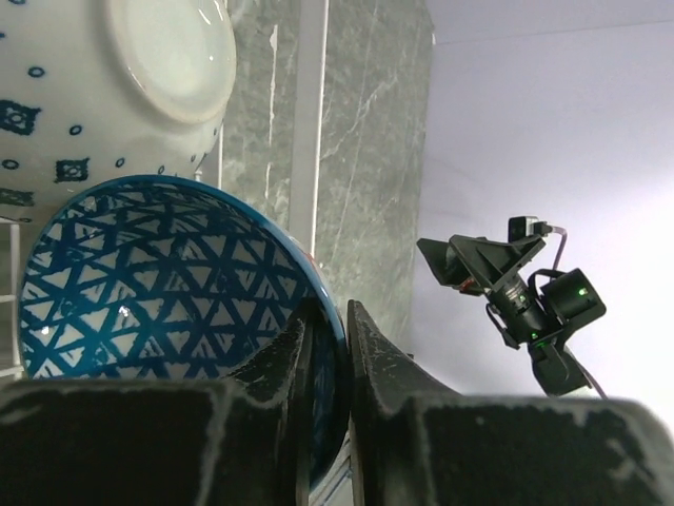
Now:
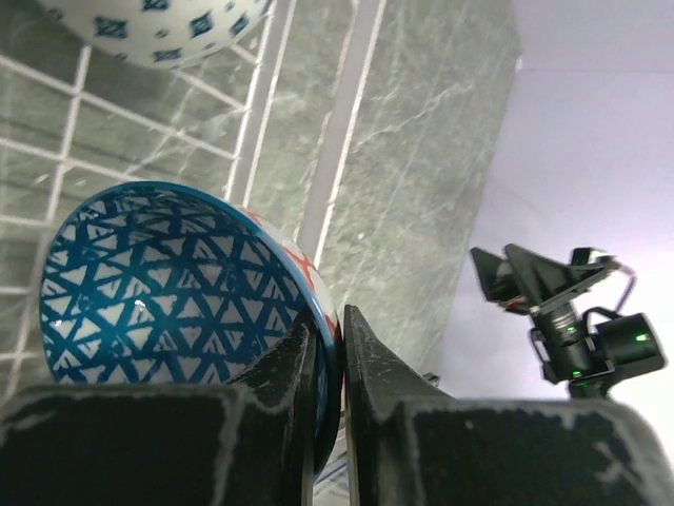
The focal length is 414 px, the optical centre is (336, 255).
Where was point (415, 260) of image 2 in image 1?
[374, 263]
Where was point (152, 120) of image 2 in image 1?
hidden
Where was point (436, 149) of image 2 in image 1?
[374, 152]
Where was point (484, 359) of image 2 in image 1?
[452, 330]
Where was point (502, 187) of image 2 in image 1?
[439, 163]
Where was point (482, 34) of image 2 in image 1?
[397, 24]
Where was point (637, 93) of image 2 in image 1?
[546, 55]
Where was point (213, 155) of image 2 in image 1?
hidden
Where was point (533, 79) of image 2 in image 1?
[449, 52]
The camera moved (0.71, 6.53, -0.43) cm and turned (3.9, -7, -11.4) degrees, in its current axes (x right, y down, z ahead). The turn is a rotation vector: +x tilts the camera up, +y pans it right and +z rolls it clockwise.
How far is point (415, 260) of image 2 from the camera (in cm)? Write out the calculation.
Match in image 1: (374, 263)
Lens distortion: small
With the camera's turn undone = (374, 263) rotated by (-3.9, 7, 11.4) degrees = (421, 304)
Disparity in y = 304 − 260 = 44 px
Pixels from centre = 304 − 255 = 49 px
Depth = (focal length × move down − pixels from centre × move ahead) / disparity = (414 × 6.53 − 49 × (-0.43)) / 44 = (2703.42 − (-21.07)) / 44 = 2724.49 / 44 = 61.9 cm
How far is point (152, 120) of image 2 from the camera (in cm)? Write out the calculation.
Match in image 1: hidden, so can't triangulate
Depth by eye ≈ 22.7 cm
